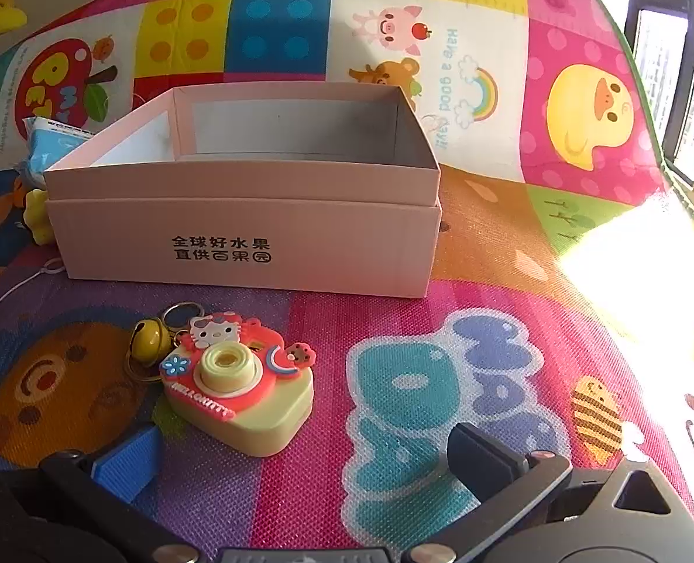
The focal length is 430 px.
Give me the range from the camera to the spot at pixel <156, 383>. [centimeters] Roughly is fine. 16 cm.
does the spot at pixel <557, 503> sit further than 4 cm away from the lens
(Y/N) Y.
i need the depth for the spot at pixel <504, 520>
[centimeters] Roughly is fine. 6 cm.
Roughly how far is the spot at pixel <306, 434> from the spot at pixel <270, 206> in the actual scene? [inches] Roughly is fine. 4 in.
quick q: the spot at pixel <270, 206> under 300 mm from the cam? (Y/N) Y.
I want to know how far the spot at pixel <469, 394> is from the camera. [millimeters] 165 mm.
